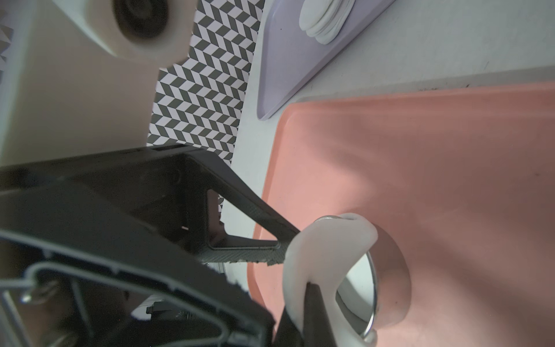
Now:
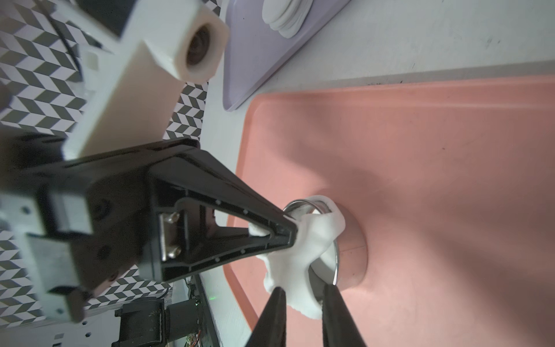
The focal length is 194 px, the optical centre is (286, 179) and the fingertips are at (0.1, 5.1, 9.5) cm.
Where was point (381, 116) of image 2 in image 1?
[439, 129]
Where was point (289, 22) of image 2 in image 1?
[327, 27]
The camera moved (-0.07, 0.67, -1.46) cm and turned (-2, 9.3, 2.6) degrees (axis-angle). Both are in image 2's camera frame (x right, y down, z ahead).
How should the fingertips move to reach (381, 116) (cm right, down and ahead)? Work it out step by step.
In image 1: (439, 129)
Lens distortion: small
Without the rotation = (439, 129) rotated by (2, -9.3, -2.6) degrees = (392, 122)
Parallax in x = 392 - 381 = 11 px
Pixels from centre = 392 - 286 = 106 px
Depth = (focal length * move right - pixels from centre * move ahead) / parallax = (194 * (-0.07) - 106 * (-1.46)) / 11 = (-13.58 - (-154.76)) / 11 = 141.18 / 11 = 12.8 cm
Right of the camera ≈ 6.2 cm
Down from the camera ≈ -3.9 cm
From the fingertips = (right, down, depth) - fingertips = (6.2, -3.9, 12.8) - (0.1, 5.1, 9.5) = (6.1, -9.0, 3.3) cm
Would closing now pinch that exact spot? no
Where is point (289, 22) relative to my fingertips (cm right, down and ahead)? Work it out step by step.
In image 1: (327, 27)
Lens distortion: small
Without the rotation = (327, 27) rotated by (2, -9.3, -2.6) degrees = (289, 18)
Parallax in y = 18 - 22 = -4 px, too small to triangulate
Depth by eye ≈ 21.4 cm
Right of the camera ≈ 0.3 cm
Down from the camera ≈ -16.2 cm
From the fingertips = (right, down, depth) - fingertips = (0.3, -16.2, 21.4) - (0.1, 5.1, 9.5) = (0.2, -21.3, 11.9) cm
Would closing now pinch that exact spot? no
